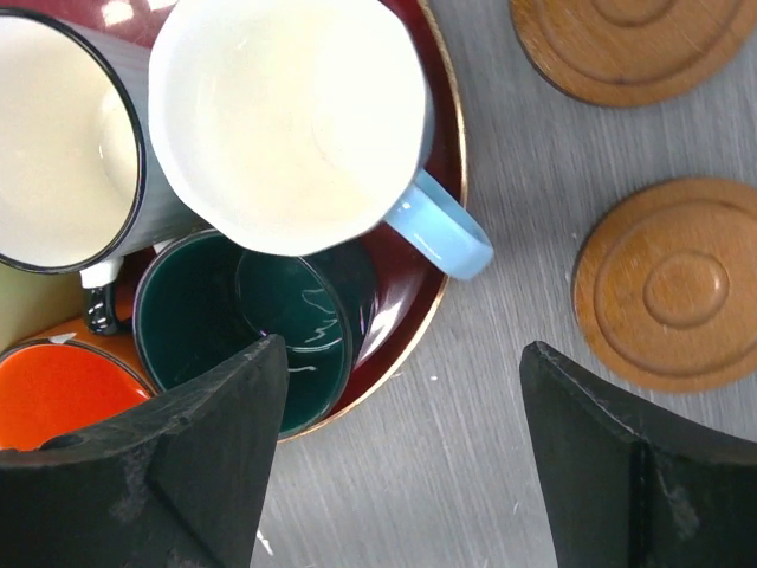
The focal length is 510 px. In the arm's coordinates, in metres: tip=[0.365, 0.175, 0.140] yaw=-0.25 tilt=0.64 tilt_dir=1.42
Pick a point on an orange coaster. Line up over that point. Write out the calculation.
Orange coaster: pixel (692, 281)
Spot straight below the gripper: (421, 273)
Offset right in the image ~ 0.135 m
Offset up in the image ~ -0.002 m
Image right, in the arm's axes = (cos(yaw), sin(yaw)) = (cos(-0.25), sin(-0.25)) = (0.969, -0.247)
Image up, in the arm's axes = (-sin(yaw), cos(yaw)) = (0.247, 0.969)
Move = offset right * image right + offset up * image up = 0.135 * (0.969, -0.247) + (-0.002) * (0.247, 0.969) = (0.130, -0.035) m
Target = tip + move = (0.365, 0.175) + (0.130, -0.035) = (0.495, 0.140) m
Distance to move = sqrt(0.130**2 + (-0.035)**2) = 0.135 m
Already lined up (within 0.02 m)? 0.135 >= 0.02, so no
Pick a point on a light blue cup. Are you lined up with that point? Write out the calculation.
Light blue cup: pixel (204, 53)
Spot straight below the gripper: (421, 273)
Offset right in the image ~ -0.056 m
Offset up in the image ~ 0.084 m
Image right, in the arm's axes = (cos(yaw), sin(yaw)) = (cos(-0.25), sin(-0.25)) = (0.969, -0.247)
Image up, in the arm's axes = (-sin(yaw), cos(yaw)) = (0.247, 0.969)
Move = offset right * image right + offset up * image up = -0.056 * (0.969, -0.247) + 0.084 * (0.247, 0.969) = (-0.034, 0.095) m
Target = tip + move = (0.365, 0.175) + (-0.034, 0.095) = (0.331, 0.270) m
Distance to move = sqrt((-0.034)**2 + 0.095**2) = 0.101 m
Lined up (within 0.02 m)? 0.101 >= 0.02, so no
